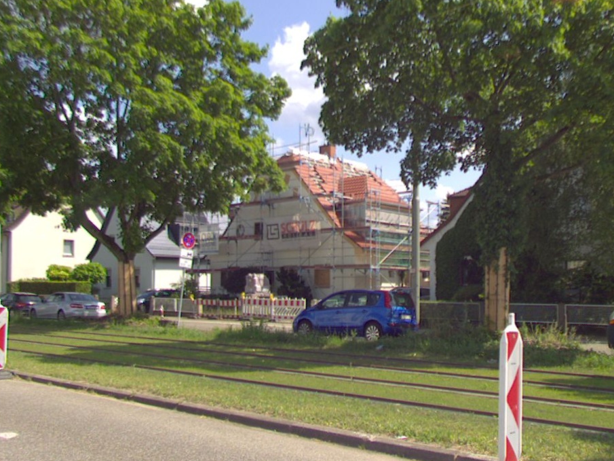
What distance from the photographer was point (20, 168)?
27619 mm

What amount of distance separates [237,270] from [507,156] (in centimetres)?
2967

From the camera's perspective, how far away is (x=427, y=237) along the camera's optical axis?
130 ft

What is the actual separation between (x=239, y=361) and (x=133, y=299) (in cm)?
1440

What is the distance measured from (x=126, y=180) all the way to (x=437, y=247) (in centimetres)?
1590

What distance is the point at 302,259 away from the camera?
39905mm

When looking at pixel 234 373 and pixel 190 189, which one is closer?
pixel 234 373

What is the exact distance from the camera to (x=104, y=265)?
55115mm

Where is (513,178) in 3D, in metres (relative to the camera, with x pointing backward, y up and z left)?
(-16.81, 1.27, -5.19)

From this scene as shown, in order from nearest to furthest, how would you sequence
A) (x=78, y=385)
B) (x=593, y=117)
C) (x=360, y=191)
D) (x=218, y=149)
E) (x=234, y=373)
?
(x=78, y=385) → (x=234, y=373) → (x=593, y=117) → (x=218, y=149) → (x=360, y=191)

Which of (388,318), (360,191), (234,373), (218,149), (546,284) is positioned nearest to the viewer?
(234,373)

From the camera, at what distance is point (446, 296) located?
32.7 m

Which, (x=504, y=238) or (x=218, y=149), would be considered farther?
(x=218, y=149)

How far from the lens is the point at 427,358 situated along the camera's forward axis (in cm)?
1469

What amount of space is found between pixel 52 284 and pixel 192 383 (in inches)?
1737

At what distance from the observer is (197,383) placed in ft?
35.5

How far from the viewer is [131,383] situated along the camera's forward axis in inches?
408

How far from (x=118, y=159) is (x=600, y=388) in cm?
2194

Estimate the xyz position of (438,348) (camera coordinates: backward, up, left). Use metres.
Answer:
(-15.19, -2.62, -3.00)

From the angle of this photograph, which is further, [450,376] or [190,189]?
[190,189]

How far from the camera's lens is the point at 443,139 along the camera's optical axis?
62.0ft

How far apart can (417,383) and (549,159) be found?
15204 mm

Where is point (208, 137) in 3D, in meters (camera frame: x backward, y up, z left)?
(-25.08, 3.26, 3.56)
